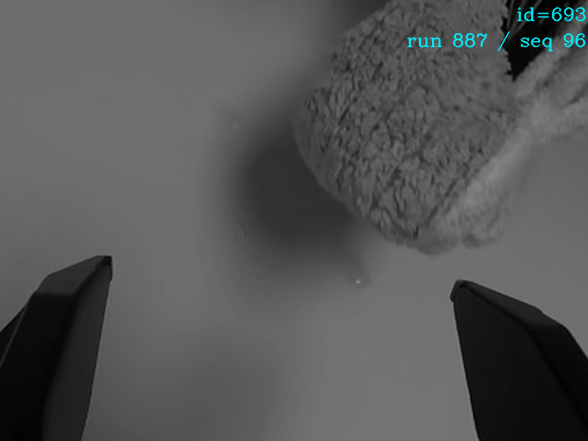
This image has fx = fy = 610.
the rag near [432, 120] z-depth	17.8 cm.
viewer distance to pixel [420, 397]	24.6 cm.
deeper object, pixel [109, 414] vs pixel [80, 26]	Pixel [80, 26].
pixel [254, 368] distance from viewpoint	24.2 cm.
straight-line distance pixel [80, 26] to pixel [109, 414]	18.2 cm.
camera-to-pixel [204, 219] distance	26.3 cm.
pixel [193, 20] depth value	29.9 cm.
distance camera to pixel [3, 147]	26.1 cm.
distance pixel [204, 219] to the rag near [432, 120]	11.9 cm.
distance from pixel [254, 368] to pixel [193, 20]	17.1 cm.
